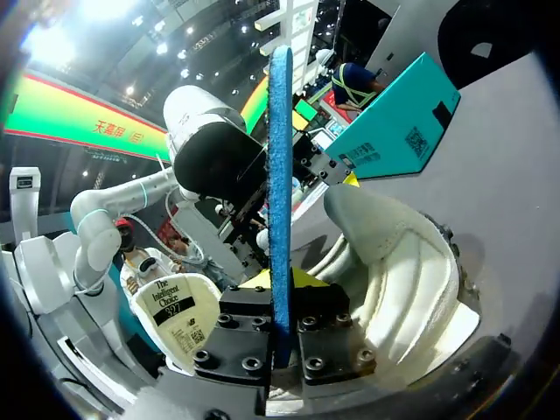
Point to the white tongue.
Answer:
(385,237)

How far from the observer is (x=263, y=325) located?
0.065 m

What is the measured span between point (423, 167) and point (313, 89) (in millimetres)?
7875

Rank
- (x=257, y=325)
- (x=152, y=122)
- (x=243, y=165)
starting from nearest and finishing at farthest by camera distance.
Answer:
1. (x=257, y=325)
2. (x=243, y=165)
3. (x=152, y=122)

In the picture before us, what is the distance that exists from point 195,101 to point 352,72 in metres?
1.612

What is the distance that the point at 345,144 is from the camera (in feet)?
1.401

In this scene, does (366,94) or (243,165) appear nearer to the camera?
(243,165)

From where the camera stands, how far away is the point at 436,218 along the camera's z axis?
156 millimetres

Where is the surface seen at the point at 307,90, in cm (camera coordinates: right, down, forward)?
(96.3, -459.4, 668.0)

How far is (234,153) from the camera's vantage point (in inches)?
5.96

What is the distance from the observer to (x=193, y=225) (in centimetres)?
465.7

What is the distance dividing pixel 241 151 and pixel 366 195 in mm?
112

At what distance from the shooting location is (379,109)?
241mm

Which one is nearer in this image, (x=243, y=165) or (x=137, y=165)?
(x=243, y=165)

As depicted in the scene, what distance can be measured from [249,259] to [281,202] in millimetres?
116

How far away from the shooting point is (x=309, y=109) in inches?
259.31

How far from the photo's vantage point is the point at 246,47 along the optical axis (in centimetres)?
454.1

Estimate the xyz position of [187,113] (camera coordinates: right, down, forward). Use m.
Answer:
(-0.127, -0.116, 0.201)
